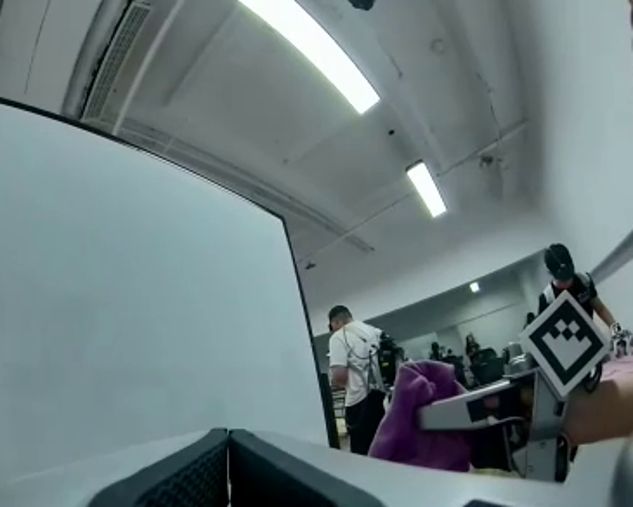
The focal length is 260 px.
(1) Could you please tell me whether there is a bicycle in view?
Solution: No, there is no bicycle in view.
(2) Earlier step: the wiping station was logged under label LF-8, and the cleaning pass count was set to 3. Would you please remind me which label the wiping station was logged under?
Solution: Label LF-8
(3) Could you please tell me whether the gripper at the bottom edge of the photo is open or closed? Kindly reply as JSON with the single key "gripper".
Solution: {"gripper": "closed"}
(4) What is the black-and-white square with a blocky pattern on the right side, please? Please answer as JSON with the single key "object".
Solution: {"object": "fiducial marker"}
(5) Tell me the distance between the camera and pixel column 387, row 98.
Solution: About 8.0 feet
